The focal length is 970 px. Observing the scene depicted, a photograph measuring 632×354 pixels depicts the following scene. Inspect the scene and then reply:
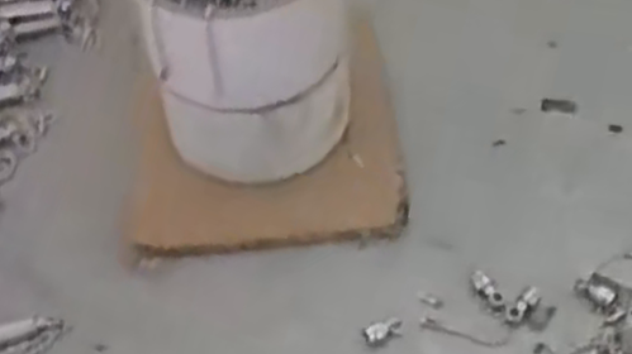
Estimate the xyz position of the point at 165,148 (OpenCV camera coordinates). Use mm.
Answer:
(-69, -13, 443)

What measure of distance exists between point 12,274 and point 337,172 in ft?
0.483

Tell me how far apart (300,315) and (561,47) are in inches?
7.70

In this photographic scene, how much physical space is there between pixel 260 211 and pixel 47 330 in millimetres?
101

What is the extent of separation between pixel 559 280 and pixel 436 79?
0.120 metres

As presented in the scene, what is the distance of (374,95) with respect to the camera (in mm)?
465

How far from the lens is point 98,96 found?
47.4 centimetres

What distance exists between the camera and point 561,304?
1.279ft

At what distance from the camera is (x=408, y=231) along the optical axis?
0.411 meters

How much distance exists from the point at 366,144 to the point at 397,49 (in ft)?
0.209

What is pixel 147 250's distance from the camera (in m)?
0.407

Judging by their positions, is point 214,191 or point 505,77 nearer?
point 214,191

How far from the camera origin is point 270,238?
1.342ft

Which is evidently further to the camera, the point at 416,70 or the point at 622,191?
the point at 416,70

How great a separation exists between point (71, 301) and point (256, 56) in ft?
0.418

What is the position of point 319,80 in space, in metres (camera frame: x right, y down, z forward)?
(0.002, -0.040, 0.399)

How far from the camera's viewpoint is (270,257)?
1.324ft

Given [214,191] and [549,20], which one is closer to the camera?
[214,191]

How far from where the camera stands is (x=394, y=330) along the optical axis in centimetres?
38.3

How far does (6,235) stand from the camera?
16.57 inches

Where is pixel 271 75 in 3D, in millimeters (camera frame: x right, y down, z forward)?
(-17, -40, 379)

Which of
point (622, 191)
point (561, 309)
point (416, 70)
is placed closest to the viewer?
point (561, 309)

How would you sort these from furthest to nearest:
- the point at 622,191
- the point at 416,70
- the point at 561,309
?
1. the point at 416,70
2. the point at 622,191
3. the point at 561,309
